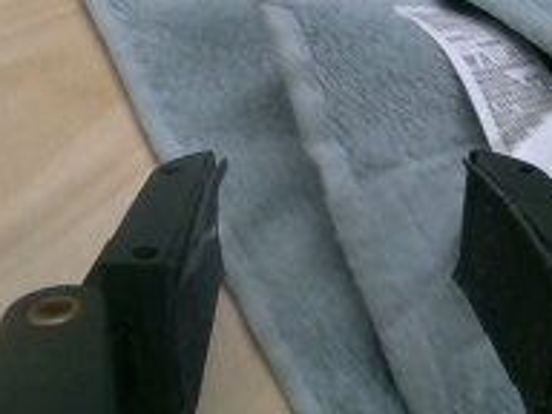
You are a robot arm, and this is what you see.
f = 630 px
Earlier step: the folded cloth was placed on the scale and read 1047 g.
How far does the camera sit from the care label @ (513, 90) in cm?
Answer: 15.3 centimeters
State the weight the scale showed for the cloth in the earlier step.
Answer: 1047 g
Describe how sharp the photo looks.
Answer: soft and slightly blurry
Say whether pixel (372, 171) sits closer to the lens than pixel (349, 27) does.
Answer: yes
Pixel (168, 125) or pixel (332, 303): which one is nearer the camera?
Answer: pixel (332, 303)
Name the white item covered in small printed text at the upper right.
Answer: a fabric care label
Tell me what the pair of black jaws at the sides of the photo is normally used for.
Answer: They are used to grip and hold objects.
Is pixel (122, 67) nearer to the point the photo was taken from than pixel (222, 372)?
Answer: no
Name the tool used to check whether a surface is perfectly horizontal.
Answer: a spirit level
